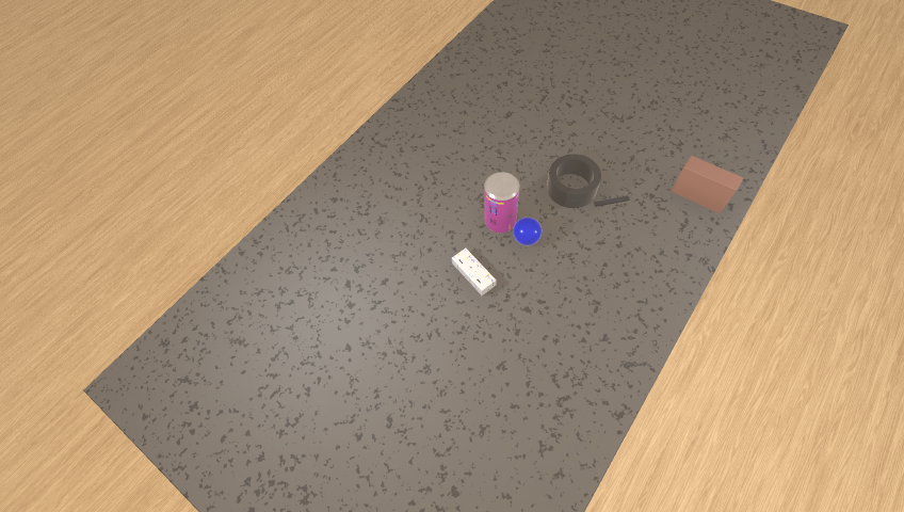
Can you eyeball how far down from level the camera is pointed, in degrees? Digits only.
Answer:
60
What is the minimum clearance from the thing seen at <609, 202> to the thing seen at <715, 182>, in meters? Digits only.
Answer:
0.09
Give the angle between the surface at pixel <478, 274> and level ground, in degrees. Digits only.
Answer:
1
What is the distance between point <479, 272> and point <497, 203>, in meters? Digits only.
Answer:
0.14
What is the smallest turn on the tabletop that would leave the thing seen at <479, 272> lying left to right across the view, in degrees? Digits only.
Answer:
52
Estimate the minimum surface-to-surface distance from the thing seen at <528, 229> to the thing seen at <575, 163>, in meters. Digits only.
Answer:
0.08
